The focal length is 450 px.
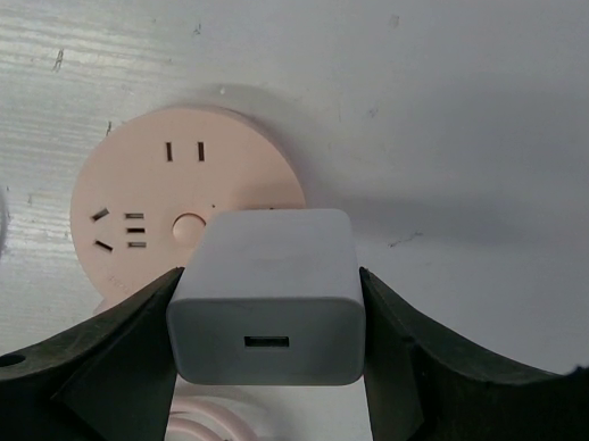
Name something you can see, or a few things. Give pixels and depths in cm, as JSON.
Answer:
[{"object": "white adapter block", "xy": [266, 294], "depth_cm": 11.5}, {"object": "round pink socket", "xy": [141, 198], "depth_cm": 18.2}]

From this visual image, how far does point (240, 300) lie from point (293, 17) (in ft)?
0.437

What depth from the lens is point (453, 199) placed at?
0.218 metres

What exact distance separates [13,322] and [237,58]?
0.175 metres

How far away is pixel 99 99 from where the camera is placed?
0.197m

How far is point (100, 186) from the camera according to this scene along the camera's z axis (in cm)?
18.1

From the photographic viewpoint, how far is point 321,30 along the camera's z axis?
0.193 m

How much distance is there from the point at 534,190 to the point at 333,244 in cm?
13.4

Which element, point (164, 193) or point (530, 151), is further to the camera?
point (530, 151)

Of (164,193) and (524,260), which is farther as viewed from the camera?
(524,260)

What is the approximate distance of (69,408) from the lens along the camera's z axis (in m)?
0.068

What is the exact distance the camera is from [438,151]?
8.30 inches

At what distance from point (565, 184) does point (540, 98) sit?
45mm

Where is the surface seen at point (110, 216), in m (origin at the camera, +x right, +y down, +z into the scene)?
(-0.076, -0.002, 0.184)

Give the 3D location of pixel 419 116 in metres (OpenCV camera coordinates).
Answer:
(0.057, -0.048, 0.206)

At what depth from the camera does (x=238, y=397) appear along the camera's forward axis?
0.244m

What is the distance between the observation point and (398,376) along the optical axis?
0.282ft

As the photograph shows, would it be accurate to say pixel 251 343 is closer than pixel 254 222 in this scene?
Yes
